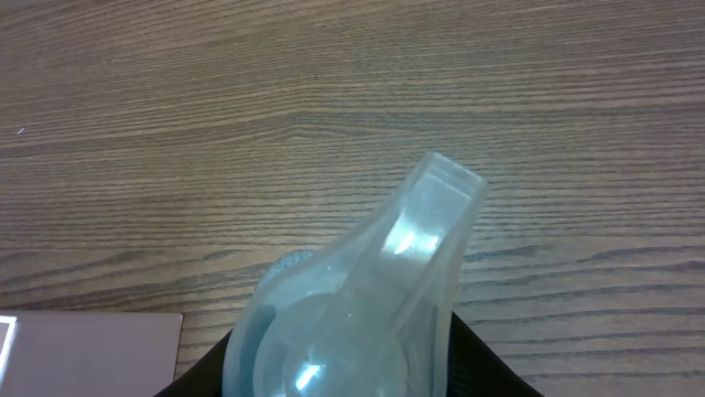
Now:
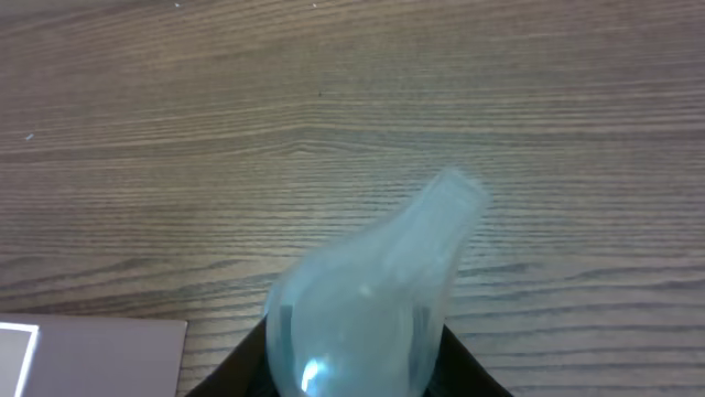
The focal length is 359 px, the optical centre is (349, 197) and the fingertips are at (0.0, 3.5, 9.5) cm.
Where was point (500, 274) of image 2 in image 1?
[508, 258]
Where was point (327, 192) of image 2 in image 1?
[325, 177]
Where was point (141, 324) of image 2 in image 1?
[132, 319]
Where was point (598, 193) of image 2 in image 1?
[611, 170]
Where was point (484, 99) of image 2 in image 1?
[487, 77]
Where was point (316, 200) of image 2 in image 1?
[314, 186]
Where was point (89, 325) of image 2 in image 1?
[74, 318]
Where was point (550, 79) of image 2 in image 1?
[557, 53]
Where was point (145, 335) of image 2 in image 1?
[137, 329]
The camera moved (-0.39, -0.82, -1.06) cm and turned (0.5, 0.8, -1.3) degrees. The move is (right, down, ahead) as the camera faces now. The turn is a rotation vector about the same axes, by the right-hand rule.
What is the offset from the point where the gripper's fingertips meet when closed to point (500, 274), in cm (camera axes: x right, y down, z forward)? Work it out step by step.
Match in image 1: (508, 258)
Lens distortion: small
Corrected for the turn = (508, 258) rotated by (-0.5, -0.8, 1.3) degrees = (501, 264)
Parallax in y = 264 - 274 = -10 px
Pixels from centre = 264 - 197 = 67 px
Depth = (focal length × move down - pixels from centre × move ahead) / parallax = (359 × (-0.82) - 67 × (-1.06)) / (-10) = (-294.38 - (-71.02)) / (-10) = -223.36 / (-10) = 22.3 cm
Right of the camera ≈ 9.5 cm
Down from the camera ≈ 4.9 cm
Offset = (right, down, depth) - fingertips = (9.5, 4.9, 22.3) - (0.0, 3.5, 9.5) = (9.5, 1.4, 12.8) cm
Between the fingers? no
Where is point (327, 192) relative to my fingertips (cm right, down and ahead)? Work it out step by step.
Match in image 1: (325, 177)
Lens distortion: small
Corrected for the turn = (325, 177) rotated by (-0.5, -0.8, 1.3) degrees = (320, 180)
Parallax in y = 180 - 192 = -12 px
Pixels from centre = 180 - 197 = -17 px
Depth = (focal length × move down - pixels from centre × move ahead) / parallax = (359 × (-0.82) - (-17) × (-1.06)) / (-12) = (-294.38 - 18.02) / (-12) = -312.4 / (-12) = 26.0 cm
Right of the camera = (x - centre x) × depth / focal length = (327 - 349) × 26.0 / 359 = -1.6 cm
Down from the camera = (y - centre y) × depth / focal length = (192 - 197) × 26.0 / 359 = -0.4 cm
Offset = (right, down, depth) - fingertips = (-1.6, -0.4, 26.0) - (0.0, 3.5, 9.5) = (-1.6, -3.9, 16.5) cm
Between the fingers? no
